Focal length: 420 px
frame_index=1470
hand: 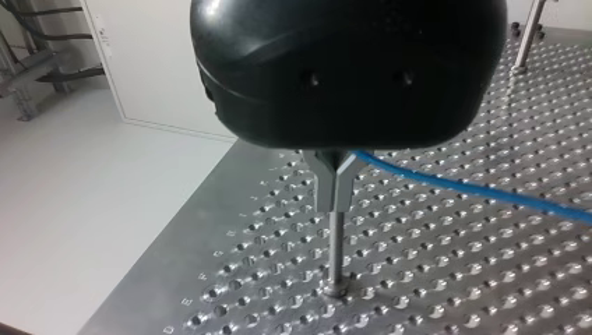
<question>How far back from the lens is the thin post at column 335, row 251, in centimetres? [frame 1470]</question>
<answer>The camera is 24.5 cm from the thin post at column 335, row 251.</answer>
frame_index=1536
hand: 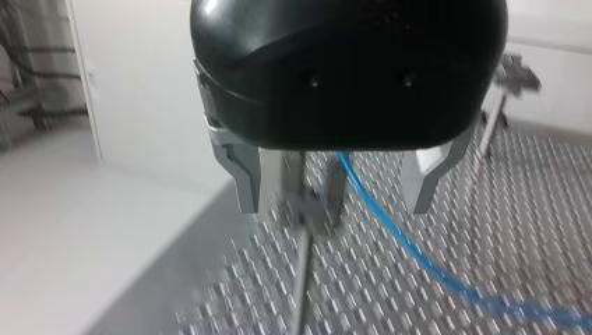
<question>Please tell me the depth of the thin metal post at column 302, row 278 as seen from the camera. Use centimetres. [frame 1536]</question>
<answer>It's roughly 23.3 cm from the lens.</answer>
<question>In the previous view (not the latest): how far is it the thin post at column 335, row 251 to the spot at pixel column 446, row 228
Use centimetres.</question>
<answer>Just about 10.3 cm.</answer>
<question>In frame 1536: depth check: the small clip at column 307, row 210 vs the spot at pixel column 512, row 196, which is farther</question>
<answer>The more distant is the spot at pixel column 512, row 196.</answer>
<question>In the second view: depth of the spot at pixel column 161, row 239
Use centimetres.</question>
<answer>139.7 cm or so.</answer>
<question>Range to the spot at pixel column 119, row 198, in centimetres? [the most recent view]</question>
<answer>That's 156.2 cm.</answer>
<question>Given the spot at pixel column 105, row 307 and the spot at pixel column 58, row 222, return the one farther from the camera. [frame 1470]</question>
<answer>That would be the spot at pixel column 58, row 222.</answer>
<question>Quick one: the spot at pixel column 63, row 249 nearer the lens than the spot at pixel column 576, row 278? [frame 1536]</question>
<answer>nope</answer>
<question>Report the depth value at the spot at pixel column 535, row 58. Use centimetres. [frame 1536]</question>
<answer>Roughly 100.9 cm from the viewpoint.</answer>
